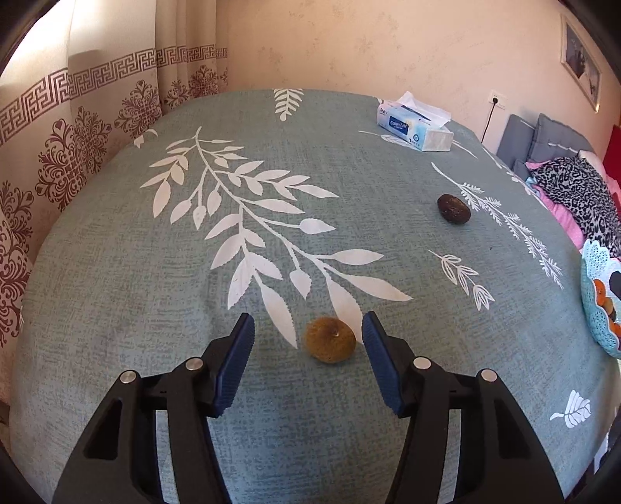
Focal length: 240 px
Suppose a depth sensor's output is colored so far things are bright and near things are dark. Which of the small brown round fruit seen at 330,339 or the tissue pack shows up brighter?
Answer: The tissue pack
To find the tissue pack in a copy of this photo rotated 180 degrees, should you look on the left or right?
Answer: Left
